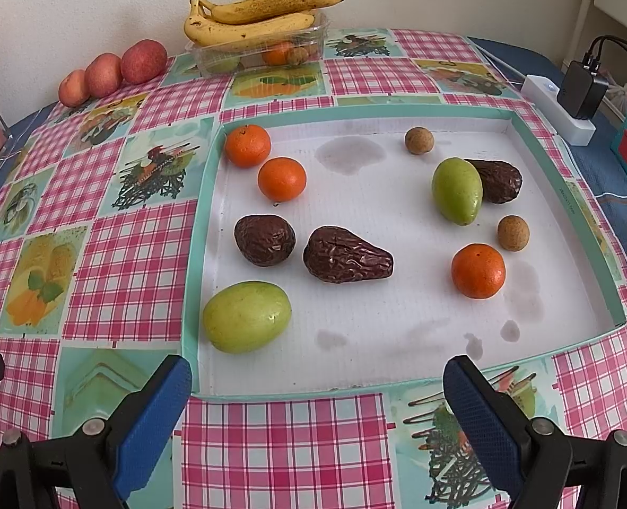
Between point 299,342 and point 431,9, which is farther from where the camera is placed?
point 431,9

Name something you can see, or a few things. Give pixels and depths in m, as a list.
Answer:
- power strip (557, 111): 0.283 m

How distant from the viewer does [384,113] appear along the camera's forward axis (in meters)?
0.272

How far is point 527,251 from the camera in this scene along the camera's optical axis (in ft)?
0.686

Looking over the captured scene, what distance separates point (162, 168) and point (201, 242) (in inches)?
5.28

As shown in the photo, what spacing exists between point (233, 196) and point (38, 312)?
0.215m

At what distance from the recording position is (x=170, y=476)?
149mm

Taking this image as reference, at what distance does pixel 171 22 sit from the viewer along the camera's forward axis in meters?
0.413

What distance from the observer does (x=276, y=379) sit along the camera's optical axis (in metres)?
0.180

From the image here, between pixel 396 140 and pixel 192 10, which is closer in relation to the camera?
pixel 396 140

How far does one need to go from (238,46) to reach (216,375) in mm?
365

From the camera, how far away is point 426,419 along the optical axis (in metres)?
0.161

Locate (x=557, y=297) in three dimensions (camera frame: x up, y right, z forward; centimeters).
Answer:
(-2.9, 17.8, 18.8)

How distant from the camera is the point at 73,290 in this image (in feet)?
0.739

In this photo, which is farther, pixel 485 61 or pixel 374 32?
pixel 374 32

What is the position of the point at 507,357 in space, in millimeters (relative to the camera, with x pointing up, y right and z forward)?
(-64, 124, 173)

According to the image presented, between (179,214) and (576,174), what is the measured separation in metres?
0.393

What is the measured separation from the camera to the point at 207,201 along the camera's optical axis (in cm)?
23.3
